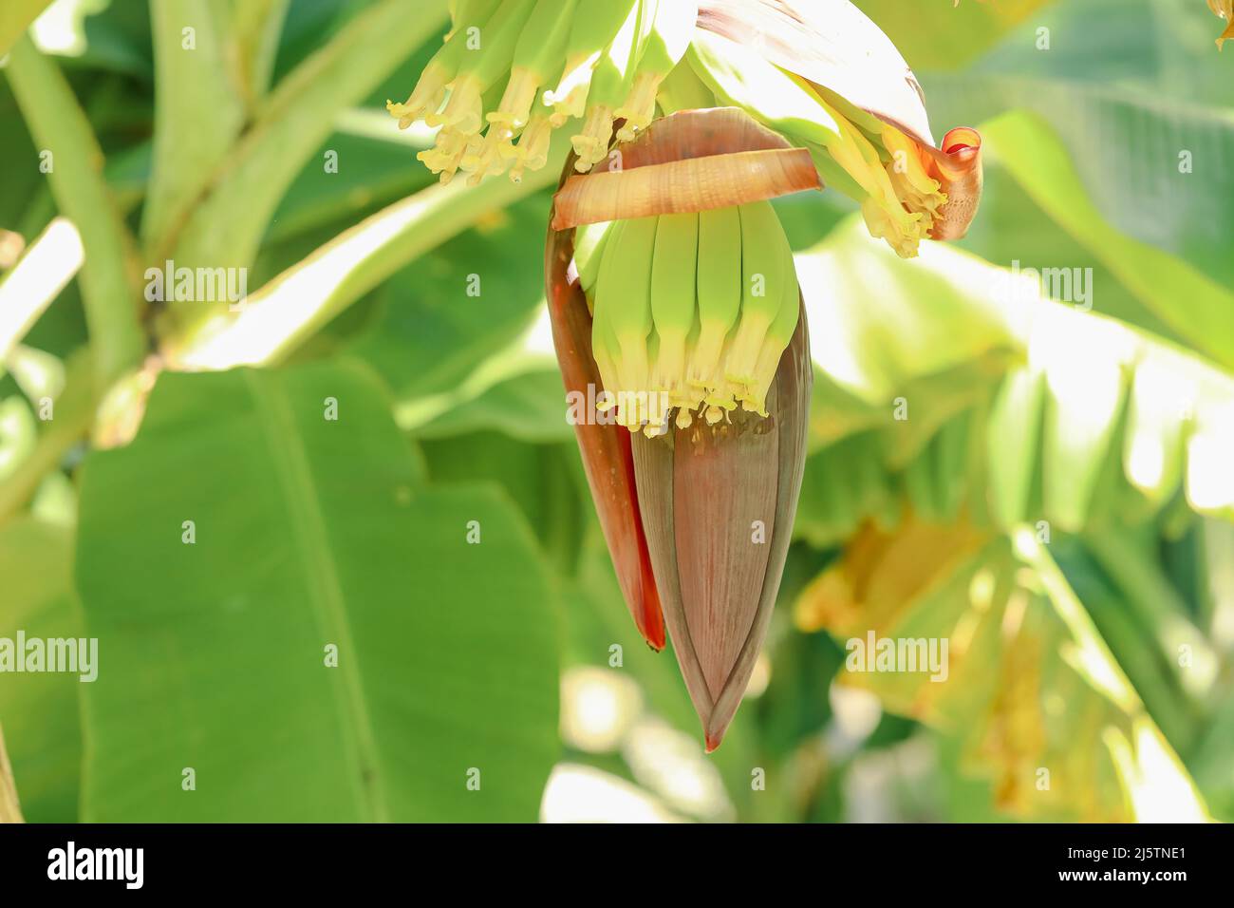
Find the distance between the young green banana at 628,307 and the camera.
0.76 m
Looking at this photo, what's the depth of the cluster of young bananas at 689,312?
0.76 m
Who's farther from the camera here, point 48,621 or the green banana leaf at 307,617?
point 48,621
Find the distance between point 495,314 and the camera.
1.95 m
